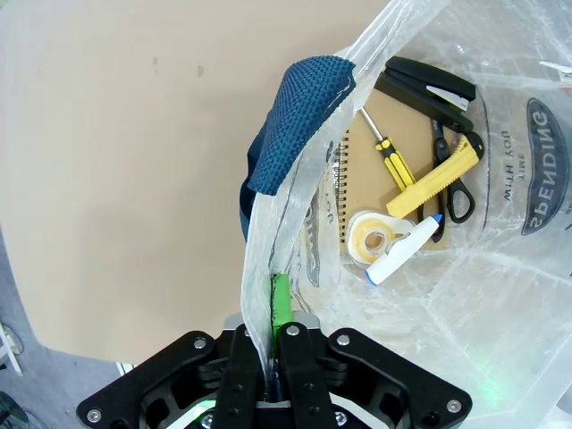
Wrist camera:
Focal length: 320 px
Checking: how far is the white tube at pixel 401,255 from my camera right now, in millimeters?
I'd estimate 336 millimeters.
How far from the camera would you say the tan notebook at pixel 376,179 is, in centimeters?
Approximately 34.5 centimeters.
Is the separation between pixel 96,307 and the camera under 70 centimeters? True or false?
True.
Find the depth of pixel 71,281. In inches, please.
About 16.0 inches from the camera.
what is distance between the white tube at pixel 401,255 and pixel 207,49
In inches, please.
I'd say 12.5 inches.
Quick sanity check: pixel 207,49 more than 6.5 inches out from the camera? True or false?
True.
